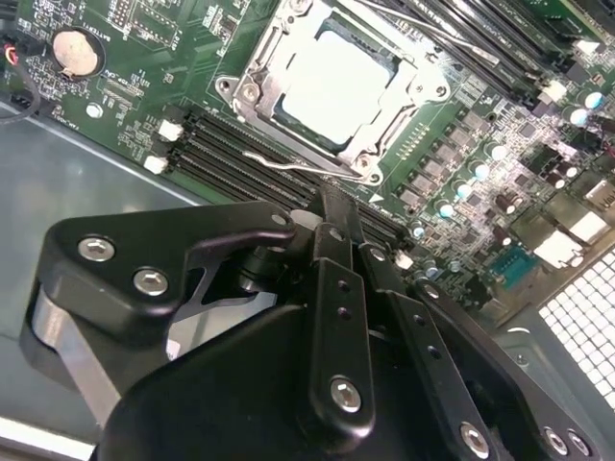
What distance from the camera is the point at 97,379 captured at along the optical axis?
64mm

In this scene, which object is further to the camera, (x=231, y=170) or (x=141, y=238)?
(x=231, y=170)

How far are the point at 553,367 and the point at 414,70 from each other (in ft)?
0.556

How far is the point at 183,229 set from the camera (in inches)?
3.46

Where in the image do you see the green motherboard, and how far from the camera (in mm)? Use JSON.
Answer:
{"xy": [462, 145], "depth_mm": 204}

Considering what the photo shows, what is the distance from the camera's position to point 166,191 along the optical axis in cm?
21.6

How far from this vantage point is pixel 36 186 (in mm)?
214

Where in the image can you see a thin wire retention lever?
[290, 166]

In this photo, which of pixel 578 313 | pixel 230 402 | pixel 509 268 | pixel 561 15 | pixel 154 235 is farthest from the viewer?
pixel 509 268

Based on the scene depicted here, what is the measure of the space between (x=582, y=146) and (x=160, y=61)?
22.5 centimetres

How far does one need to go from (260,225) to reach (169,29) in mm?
133

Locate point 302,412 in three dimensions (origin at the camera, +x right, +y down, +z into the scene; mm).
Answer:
(-1, 30, 61)

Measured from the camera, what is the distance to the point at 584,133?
20.3 cm

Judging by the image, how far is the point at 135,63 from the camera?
0.189m

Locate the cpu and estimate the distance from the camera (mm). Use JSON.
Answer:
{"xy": [334, 84], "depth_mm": 186}

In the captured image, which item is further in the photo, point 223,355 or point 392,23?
point 392,23

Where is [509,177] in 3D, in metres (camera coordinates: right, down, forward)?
(0.119, -0.030, 0.221)

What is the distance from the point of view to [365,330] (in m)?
0.081

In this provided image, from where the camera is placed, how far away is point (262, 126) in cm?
20.3

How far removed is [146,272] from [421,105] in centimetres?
16.9
